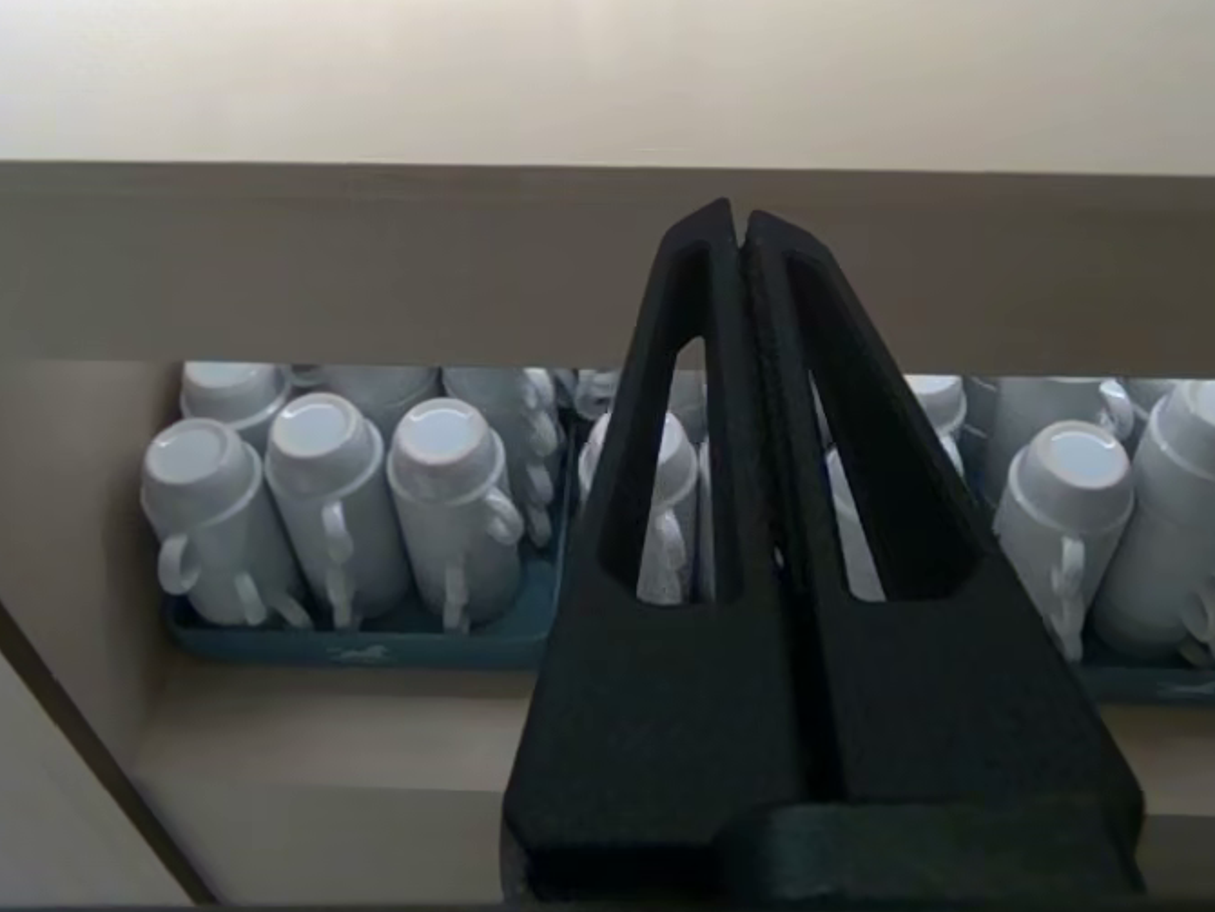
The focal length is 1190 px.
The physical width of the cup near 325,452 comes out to 2.6 inches.
